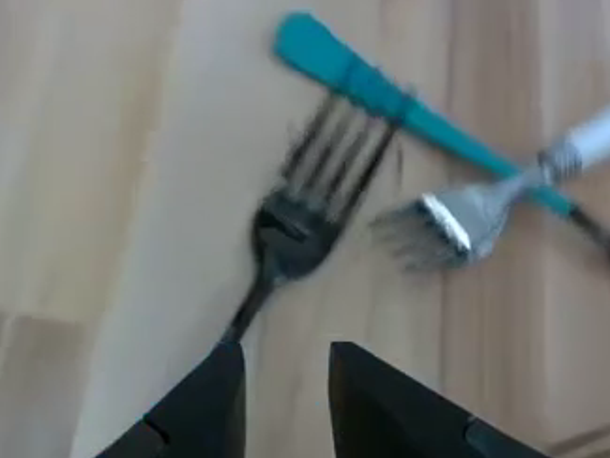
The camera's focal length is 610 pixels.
**Which is farther out, the point at <402, 134> or the point at <582, 451>?**
The point at <402, 134>

**The point at <91, 415>: how much farther than the point at <207, 398> in centimetres?**
7.2 centimeters

**Which one's further back, the point at <81, 408> or the fork at <305, 205>?**
The fork at <305, 205>

**I need to know which is nearer the camera, the point at <183, 427> or the point at <468, 303>.**
The point at <183, 427>

